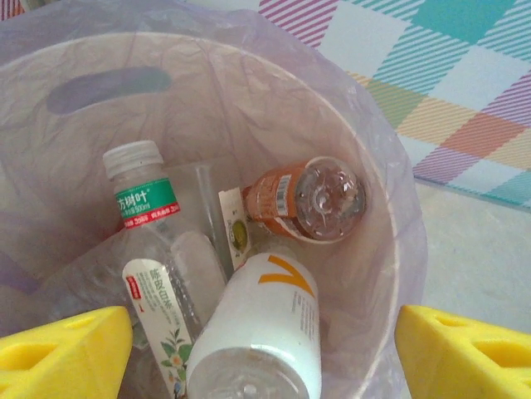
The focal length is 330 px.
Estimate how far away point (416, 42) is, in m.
0.40
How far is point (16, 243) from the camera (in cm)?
22.2
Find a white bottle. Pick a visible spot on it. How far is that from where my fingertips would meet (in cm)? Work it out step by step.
Where the fingertips would meet: at (263, 324), depth ≈ 9.3 cm
White bottle: at (265, 332), depth ≈ 14.8 cm
Forward = object depth − fingertip depth = 14.8 − 9.3 = 5.5 cm
Right of the fingertips ≈ 0.2 cm
Down from the fingertips ≈ 2.5 cm
Distance = √(forward² + right² + down²) = √(5.5² + 0.2² + 2.5²) = 6.0 cm
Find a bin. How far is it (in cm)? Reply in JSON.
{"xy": [365, 125], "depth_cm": 21.4}
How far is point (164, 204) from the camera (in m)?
0.24
